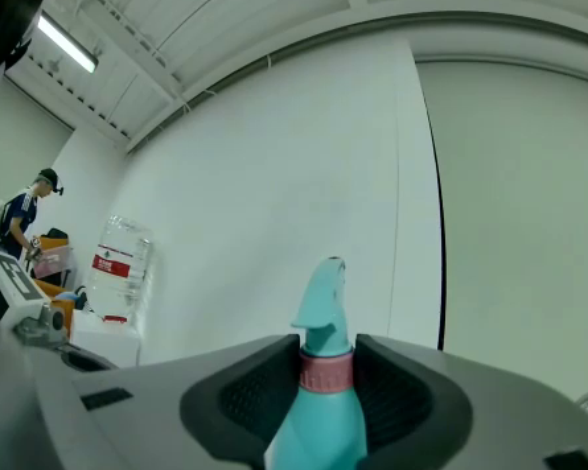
[request] What's the distance from my viewpoint to the surface at (317, 148) (centimetres)? Tell me briefly.
[reply] Approximately 60.8 cm.
[request] What's the distance from my viewpoint to the surface at (276, 103) (centimetres)? Tell me briefly.
[reply] Approximately 89.3 cm.
[request] What's the distance from my viewpoint to the surface at (193, 227) (centimetres)? Tell me briefly.
[reply] Approximately 78.8 cm.
[request] What's the distance from my viewpoint to the surface at (221, 252) (centimetres)? Tell me briefly.
[reply] Approximately 63.8 cm.
[request] What's the distance from my viewpoint to the surface at (448, 81) (centimetres)? Tell me briefly.
[reply] Approximately 63.5 cm.
[request] What's the distance from my viewpoint to the surface at (513, 259) (centimetres)? Tell me briefly.
[reply] Approximately 32.6 cm.
